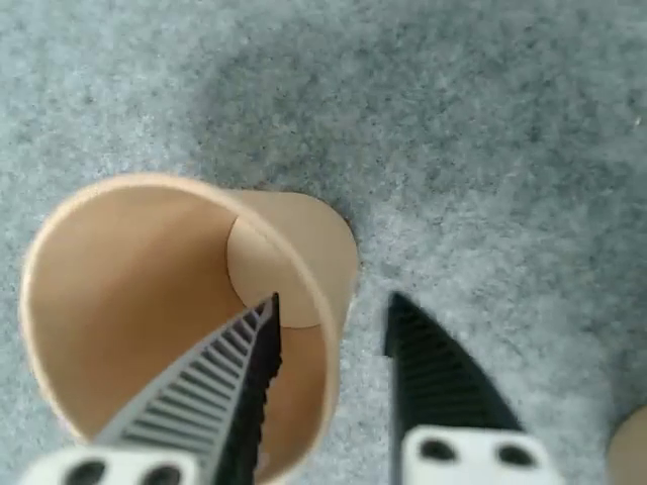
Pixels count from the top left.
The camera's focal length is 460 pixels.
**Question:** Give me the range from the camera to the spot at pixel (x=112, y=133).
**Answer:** 7.1 in.

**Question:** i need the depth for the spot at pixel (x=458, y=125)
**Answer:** 5.8 in.

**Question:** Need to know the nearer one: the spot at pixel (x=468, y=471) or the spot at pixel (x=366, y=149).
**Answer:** The spot at pixel (x=468, y=471).

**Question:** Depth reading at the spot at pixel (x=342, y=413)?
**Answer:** 7.3 in.

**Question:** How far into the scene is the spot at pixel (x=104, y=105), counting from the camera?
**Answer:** 7.1 in.

